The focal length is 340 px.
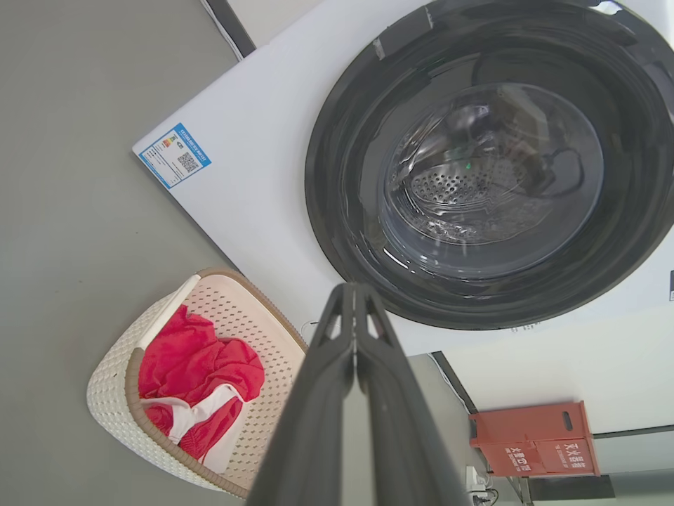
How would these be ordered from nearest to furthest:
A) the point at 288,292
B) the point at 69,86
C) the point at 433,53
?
1. the point at 433,53
2. the point at 69,86
3. the point at 288,292

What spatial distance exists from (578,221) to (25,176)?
76.1 centimetres

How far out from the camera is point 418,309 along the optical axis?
634mm

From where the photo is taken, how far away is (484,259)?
59.3 cm

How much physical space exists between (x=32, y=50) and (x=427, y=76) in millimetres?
545

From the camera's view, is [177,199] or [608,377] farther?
[608,377]

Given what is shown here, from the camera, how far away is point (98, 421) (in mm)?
397

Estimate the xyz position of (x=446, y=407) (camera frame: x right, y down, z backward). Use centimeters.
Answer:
(54.0, 76.5, -163.8)

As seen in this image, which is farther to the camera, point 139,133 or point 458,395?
point 458,395

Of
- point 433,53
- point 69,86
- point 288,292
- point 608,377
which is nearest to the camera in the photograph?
point 433,53

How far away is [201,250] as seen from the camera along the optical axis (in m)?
0.656

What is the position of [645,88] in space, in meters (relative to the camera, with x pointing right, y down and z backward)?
(0.348, -0.188, -0.363)

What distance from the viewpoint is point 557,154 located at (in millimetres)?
471

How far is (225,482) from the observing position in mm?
390

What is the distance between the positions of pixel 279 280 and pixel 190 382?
254mm

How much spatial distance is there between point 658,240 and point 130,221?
783mm

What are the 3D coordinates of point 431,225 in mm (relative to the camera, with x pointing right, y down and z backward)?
(161, -47, -584)

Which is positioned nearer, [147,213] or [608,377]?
[147,213]

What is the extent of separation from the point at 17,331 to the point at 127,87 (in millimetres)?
437

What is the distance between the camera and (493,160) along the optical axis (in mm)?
507

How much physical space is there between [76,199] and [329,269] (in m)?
0.391

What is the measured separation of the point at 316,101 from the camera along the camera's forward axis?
47.3 centimetres

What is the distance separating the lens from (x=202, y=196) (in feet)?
1.999
